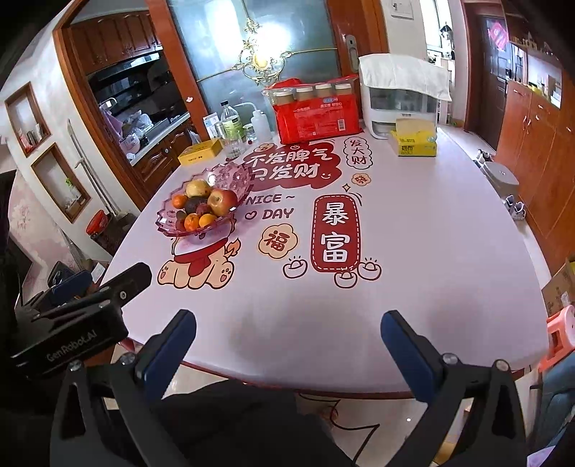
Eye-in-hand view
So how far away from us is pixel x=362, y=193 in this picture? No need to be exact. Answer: Close to 19 inches.
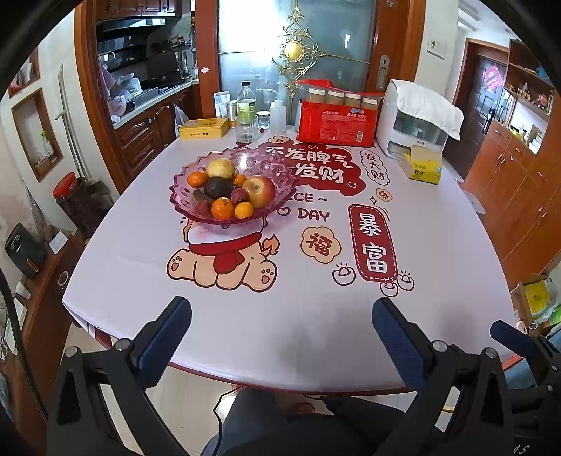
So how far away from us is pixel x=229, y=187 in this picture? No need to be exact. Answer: Close to 18 inches.
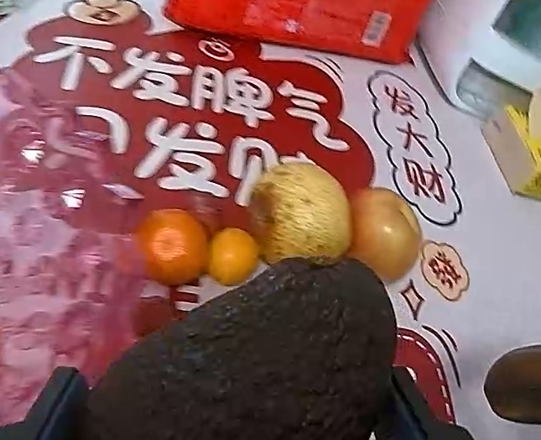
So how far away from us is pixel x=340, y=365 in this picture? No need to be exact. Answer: Close to 4 inches.
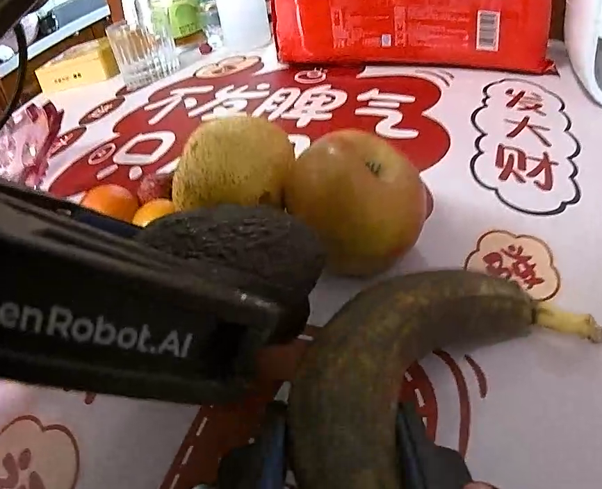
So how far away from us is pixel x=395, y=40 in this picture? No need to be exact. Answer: Close to 15 inches.
